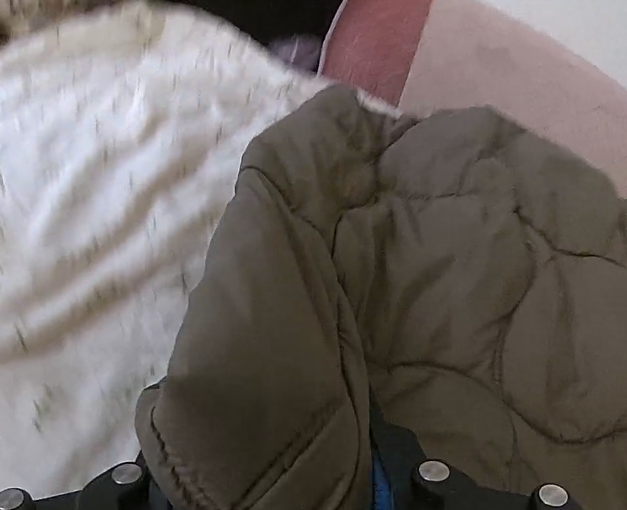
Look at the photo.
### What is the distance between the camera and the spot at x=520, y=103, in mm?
394 millimetres

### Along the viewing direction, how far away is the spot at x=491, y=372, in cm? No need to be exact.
17 centimetres

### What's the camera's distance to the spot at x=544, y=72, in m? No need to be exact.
0.40 metres

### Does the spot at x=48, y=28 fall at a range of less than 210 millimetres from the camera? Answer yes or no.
no

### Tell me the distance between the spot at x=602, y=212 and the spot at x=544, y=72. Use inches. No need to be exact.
11 inches

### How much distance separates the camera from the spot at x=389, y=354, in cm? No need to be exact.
17 centimetres

